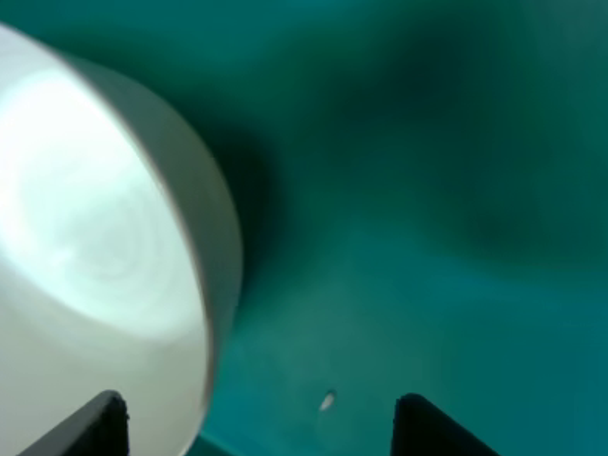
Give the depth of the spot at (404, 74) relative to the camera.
11.6 centimetres.
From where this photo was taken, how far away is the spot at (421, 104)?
11.7 centimetres.
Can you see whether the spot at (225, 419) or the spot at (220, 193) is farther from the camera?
The spot at (225, 419).
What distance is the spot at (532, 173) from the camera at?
11.5 centimetres.
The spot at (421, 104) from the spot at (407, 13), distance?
2.0 centimetres.
